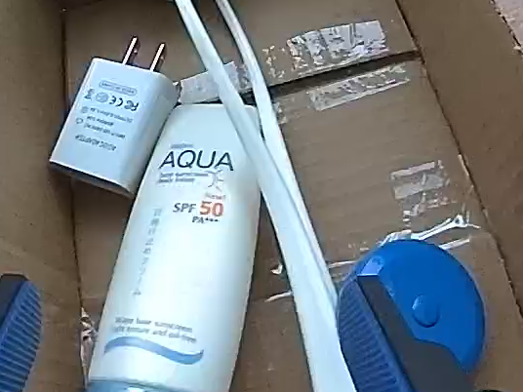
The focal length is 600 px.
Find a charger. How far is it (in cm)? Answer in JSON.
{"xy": [122, 102], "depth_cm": 23.0}
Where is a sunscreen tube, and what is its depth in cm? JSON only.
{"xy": [171, 328], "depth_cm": 17.4}
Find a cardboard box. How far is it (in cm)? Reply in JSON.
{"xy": [409, 98], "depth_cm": 23.0}
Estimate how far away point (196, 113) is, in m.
0.231
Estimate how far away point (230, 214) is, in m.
0.198
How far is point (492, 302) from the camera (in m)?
0.181
